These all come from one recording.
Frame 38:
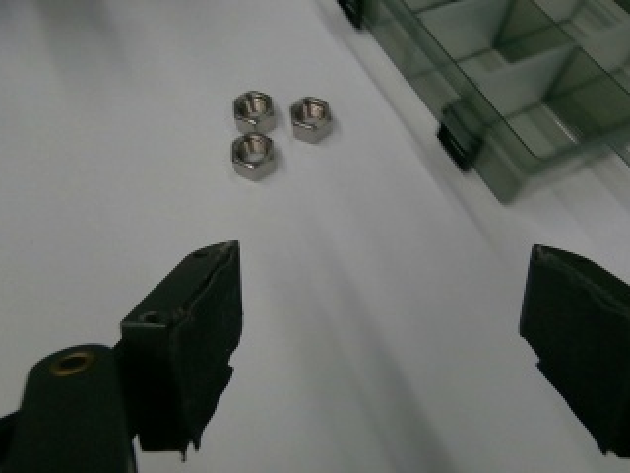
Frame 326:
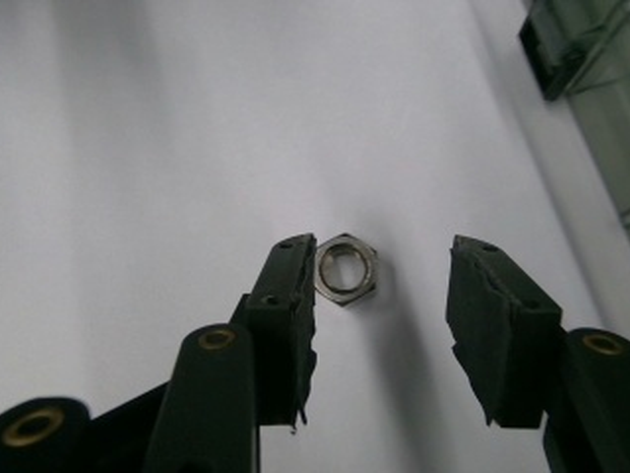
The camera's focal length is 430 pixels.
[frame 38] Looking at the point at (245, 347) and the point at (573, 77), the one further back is the point at (573, 77).
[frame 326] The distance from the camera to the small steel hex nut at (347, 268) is 14.4 centimeters.
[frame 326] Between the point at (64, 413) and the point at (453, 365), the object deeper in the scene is the point at (453, 365).
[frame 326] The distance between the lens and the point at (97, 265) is 15.9 centimeters.
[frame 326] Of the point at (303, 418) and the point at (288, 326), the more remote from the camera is the point at (303, 418).
